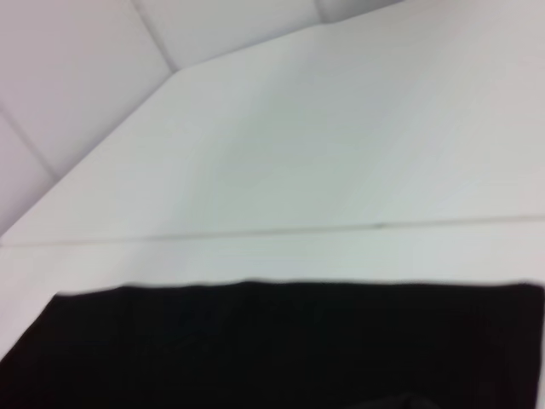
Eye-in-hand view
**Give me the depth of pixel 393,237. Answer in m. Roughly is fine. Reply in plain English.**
It's 0.44m away.

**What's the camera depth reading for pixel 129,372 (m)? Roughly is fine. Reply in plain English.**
I'd say 0.45m.

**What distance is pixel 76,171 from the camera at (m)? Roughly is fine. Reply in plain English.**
I'd estimate 0.97m.

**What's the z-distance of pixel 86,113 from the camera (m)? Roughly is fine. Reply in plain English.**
It's 1.04m away.

